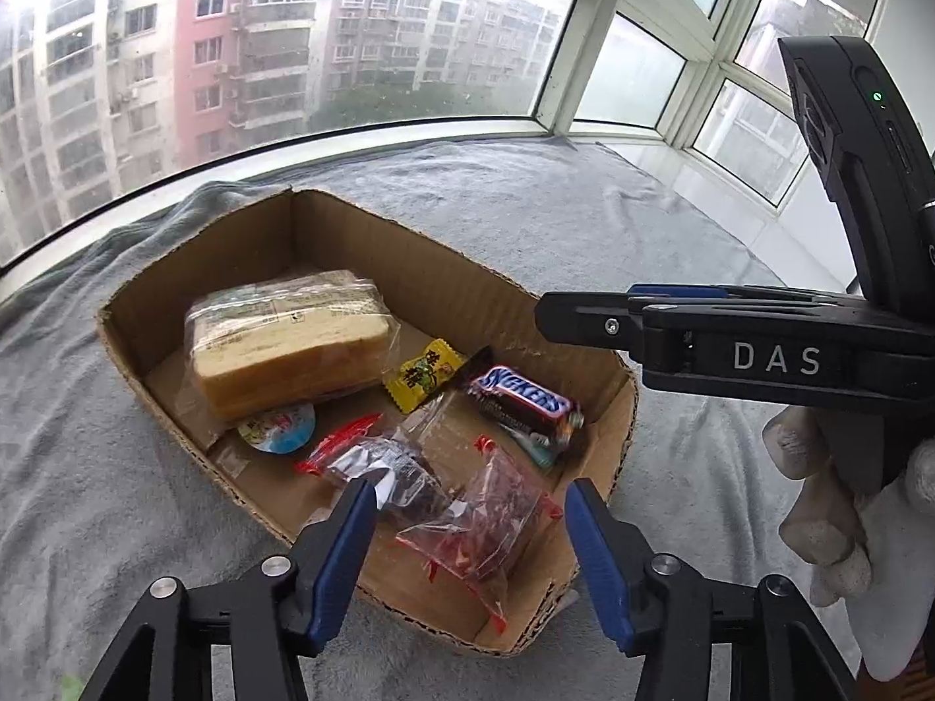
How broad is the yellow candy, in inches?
0.9
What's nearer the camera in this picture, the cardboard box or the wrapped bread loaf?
wrapped bread loaf
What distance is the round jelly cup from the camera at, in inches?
7.0
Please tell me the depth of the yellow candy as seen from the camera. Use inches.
9.1
